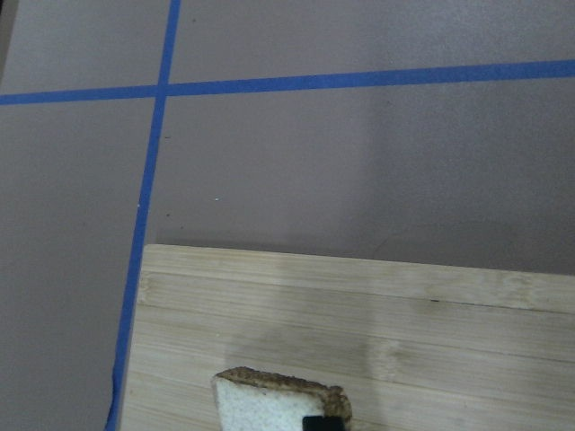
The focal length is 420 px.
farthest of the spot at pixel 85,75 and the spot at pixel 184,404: The spot at pixel 85,75
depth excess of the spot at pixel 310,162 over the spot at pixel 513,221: 4.6 cm
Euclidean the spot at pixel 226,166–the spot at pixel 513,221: 18.9 cm
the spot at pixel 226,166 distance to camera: 30.3 cm
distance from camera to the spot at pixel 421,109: 26.3 cm
